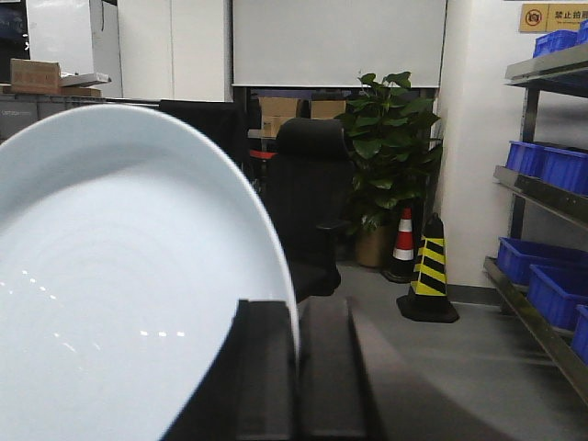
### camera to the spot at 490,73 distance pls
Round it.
about 2.4 m

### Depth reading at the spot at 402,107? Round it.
about 2.9 m

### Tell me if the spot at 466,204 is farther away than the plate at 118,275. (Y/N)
Y

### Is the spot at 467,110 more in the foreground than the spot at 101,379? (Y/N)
N

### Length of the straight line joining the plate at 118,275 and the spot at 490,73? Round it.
about 2.6 m

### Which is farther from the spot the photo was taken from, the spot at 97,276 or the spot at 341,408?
the spot at 97,276

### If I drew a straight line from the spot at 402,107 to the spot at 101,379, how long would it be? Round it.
about 3.0 m

